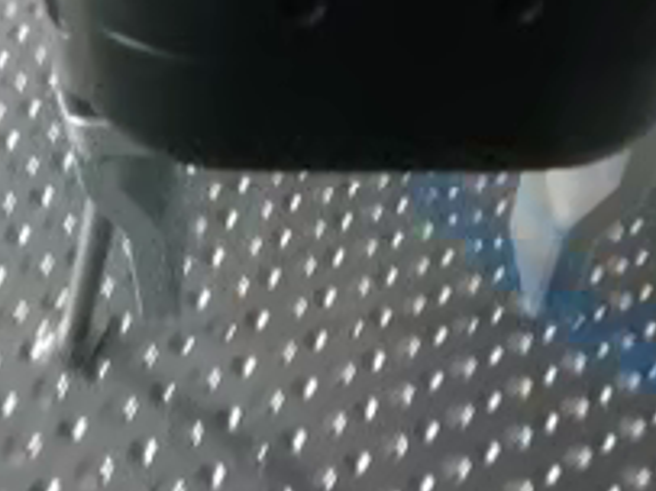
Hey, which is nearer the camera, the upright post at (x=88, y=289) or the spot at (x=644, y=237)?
upright post at (x=88, y=289)

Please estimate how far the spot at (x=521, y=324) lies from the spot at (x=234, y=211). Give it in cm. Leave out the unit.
10.9

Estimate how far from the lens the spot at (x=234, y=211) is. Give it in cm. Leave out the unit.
34.4

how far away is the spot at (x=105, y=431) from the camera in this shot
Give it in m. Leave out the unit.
0.267

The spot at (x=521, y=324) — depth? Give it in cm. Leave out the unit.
35.1

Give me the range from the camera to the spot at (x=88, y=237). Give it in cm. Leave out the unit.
25.4

